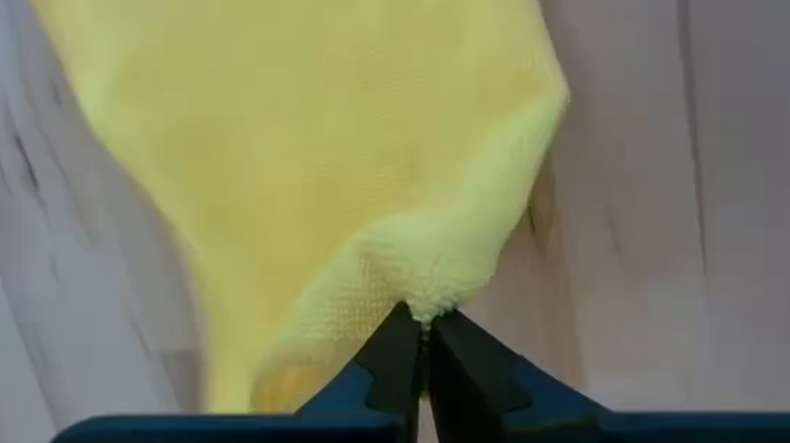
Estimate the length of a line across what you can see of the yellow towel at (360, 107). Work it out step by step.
True size ≈ 16.6 cm
Endpoints: (151, 196), (545, 30)
Apparent size = √((545 − 151)² + (196 − 30)²) = 428 px
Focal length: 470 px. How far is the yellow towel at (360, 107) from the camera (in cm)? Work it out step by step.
Distance from the camera = focal length × true size ÷ apparent size = 470 × 16.6 ÷ 428 = 18.2 cm
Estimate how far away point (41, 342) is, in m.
0.273
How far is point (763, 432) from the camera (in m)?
0.034
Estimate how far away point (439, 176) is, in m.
0.170
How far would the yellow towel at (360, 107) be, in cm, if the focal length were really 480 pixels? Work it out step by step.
Distance from the camera = focal length × true size ÷ apparent size = 480 × 16.6 ÷ 428 = 18.6 cm
